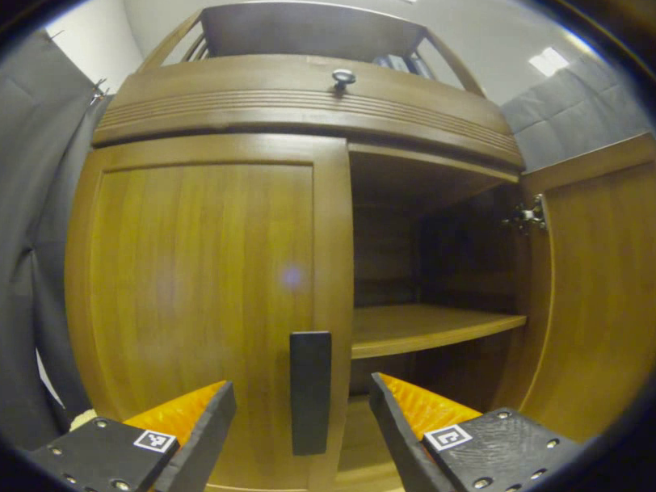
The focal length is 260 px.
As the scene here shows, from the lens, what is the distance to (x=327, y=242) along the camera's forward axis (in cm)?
22.9

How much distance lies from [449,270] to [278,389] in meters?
0.450

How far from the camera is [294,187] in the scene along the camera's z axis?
22.9cm

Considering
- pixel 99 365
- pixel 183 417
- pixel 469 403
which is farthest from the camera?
pixel 469 403

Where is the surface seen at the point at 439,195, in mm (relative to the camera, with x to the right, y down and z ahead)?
(210, -105, 443)

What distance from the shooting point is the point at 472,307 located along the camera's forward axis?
1.388ft

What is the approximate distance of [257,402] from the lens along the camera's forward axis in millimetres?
194

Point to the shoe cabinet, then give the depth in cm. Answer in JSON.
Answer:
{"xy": [300, 104], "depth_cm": 25.1}

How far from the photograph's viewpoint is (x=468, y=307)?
433 mm

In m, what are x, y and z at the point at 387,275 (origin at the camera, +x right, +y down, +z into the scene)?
(0.149, 0.084, 0.630)

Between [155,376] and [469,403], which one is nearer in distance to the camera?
[155,376]

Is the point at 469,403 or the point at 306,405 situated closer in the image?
the point at 306,405

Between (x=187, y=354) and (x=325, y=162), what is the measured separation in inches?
9.49

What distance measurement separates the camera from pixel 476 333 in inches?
10.91

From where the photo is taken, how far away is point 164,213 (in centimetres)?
19.6

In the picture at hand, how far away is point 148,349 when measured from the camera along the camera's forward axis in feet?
0.578

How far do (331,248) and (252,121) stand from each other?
17.1 centimetres

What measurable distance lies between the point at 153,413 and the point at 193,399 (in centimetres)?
2.9
